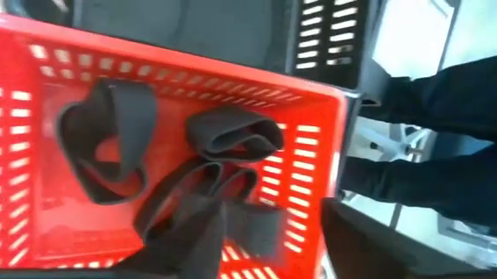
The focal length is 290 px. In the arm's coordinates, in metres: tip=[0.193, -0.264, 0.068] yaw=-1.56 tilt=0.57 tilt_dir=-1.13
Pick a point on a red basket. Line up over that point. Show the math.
Red basket: pixel (40, 228)
Spot straight below the gripper: (216, 183)
Error right in the image ≈ -0.085 m
Error up in the image ≈ -0.017 m
Image right, in the arm's axes = (cos(yaw), sin(yaw)) = (cos(-1.56), sin(-1.56)) = (0.011, -1.000)
Image up, in the arm's axes = (-sin(yaw), cos(yaw)) = (1.000, 0.011)
Move = error right × image right + error up × image up = -0.085 × (0.011, -1.000) + (-0.017) × (1.000, 0.011) = (-0.018, 0.085) m
Target = tip + move = (0.193, -0.264) + (-0.018, 0.085) = (0.175, -0.179) m
Length of the move = √((-0.018)² + 0.085²) = 0.087 m
Lined up before moving (within 0.02 m)? 0.087 ≥ 0.02, so no
